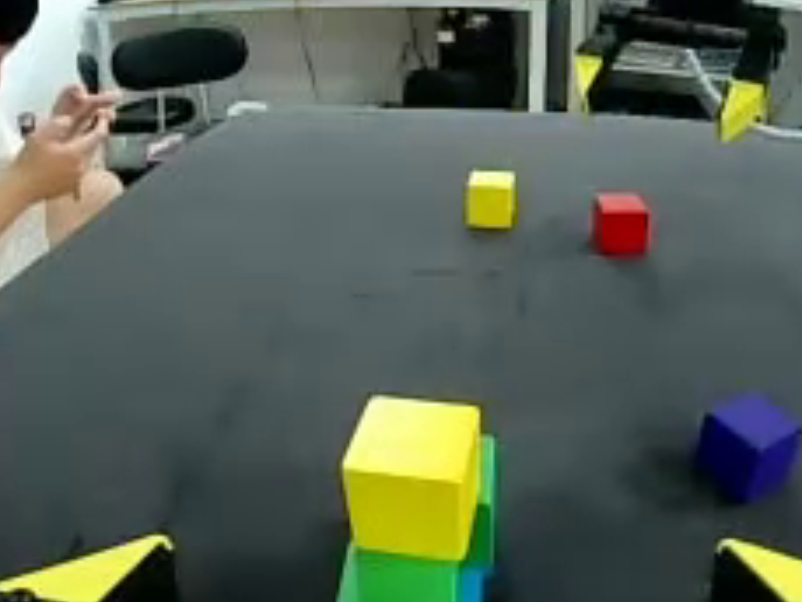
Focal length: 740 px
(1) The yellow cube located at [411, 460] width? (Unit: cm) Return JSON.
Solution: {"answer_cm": 3.4}
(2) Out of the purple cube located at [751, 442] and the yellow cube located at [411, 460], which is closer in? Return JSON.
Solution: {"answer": "yellow cube"}
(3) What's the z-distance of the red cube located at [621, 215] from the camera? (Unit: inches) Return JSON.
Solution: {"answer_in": 18.3}
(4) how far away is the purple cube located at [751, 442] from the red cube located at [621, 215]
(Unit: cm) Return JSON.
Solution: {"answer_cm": 22.6}
